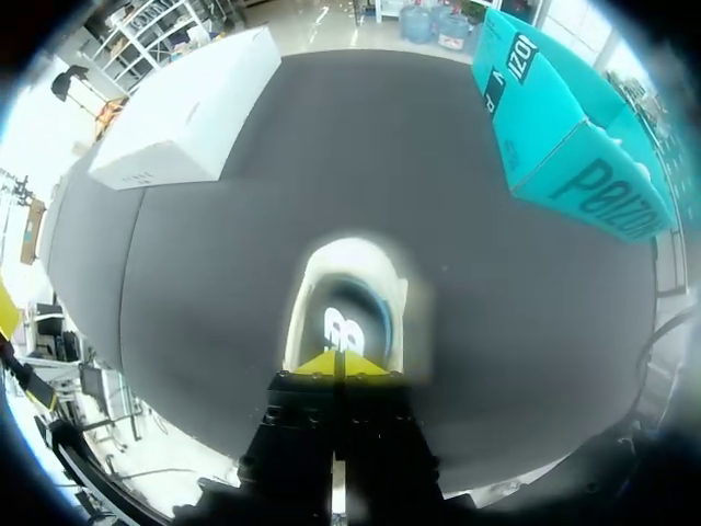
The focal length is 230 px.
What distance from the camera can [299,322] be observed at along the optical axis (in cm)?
14.6

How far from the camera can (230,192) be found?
267 mm

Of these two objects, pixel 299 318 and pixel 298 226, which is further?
pixel 298 226

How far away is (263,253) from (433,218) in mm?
189

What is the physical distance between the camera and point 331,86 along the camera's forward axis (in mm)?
279

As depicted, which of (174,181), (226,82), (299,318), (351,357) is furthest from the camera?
(174,181)

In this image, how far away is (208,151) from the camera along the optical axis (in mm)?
238

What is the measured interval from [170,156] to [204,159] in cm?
5.0

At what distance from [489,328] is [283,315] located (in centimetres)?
22.1

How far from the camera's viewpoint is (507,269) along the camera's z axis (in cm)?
21.2

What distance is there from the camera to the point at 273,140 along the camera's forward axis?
0.892 ft

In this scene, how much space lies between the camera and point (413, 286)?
22.3 cm

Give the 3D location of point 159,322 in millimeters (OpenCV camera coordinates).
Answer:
(-271, 83, 254)

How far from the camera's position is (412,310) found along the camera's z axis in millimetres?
219

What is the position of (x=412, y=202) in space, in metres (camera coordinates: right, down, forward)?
(0.074, -0.069, 0.236)

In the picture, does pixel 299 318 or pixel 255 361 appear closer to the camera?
pixel 299 318

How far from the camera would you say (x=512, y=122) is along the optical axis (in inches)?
7.25

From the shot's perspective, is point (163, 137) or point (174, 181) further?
point (174, 181)

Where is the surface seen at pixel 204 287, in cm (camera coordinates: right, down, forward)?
(-17.3, 2.7, 25.1)

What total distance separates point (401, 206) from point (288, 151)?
0.16 metres

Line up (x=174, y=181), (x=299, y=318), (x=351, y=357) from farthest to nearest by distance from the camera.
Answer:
(x=174, y=181), (x=299, y=318), (x=351, y=357)

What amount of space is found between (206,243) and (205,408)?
22.2 centimetres

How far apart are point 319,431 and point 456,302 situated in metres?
0.20
